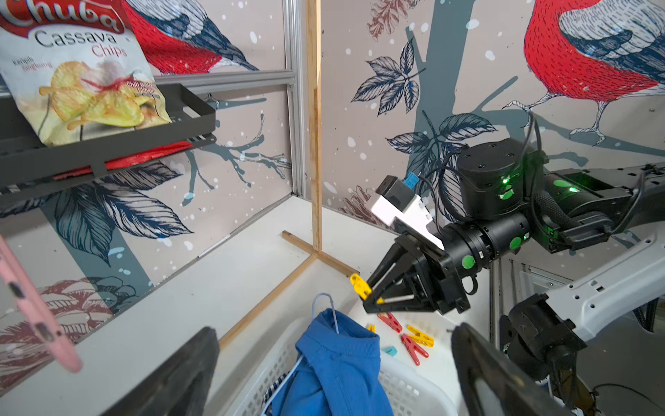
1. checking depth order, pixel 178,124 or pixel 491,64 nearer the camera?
Pixel 178,124
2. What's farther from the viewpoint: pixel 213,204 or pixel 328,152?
Pixel 328,152
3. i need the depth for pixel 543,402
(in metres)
0.060 metres
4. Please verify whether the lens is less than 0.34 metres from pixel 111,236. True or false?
False
